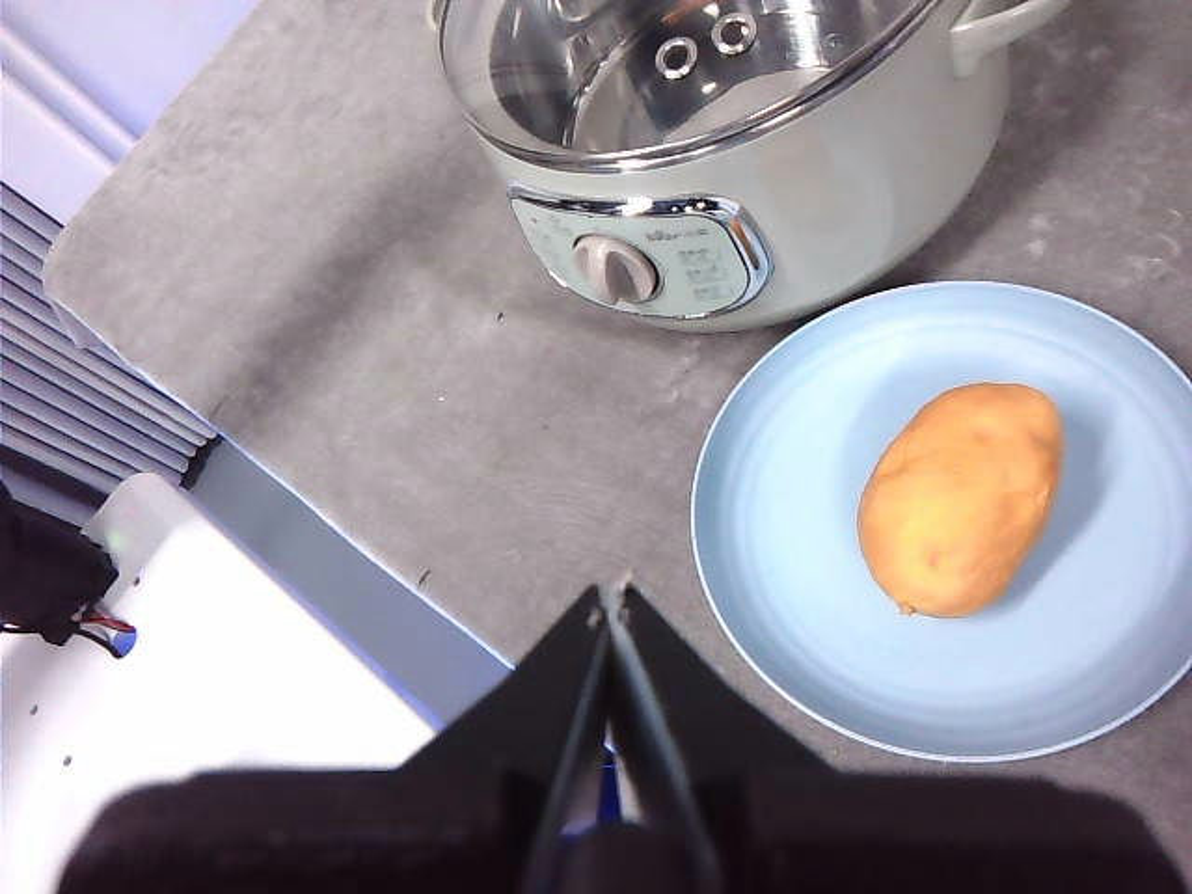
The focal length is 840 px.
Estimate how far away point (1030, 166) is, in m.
0.407
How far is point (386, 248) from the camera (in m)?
0.560
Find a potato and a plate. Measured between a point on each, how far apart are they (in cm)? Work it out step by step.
Potato: pixel (958, 494), depth: about 29.3 cm
Plate: pixel (1025, 678), depth: about 31.1 cm
Offset in the image plane: about 7.6 cm
Depth offset = 31.1 - 29.3 = 1.8 cm
Straight-line distance = sqrt(offset in the image plane^2 + depth offset^2) = sqrt(7.6^2 + 1.8^2) = 7.8 cm
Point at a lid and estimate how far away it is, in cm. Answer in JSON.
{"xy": [585, 84], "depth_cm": 45.8}
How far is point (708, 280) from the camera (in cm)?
35.7
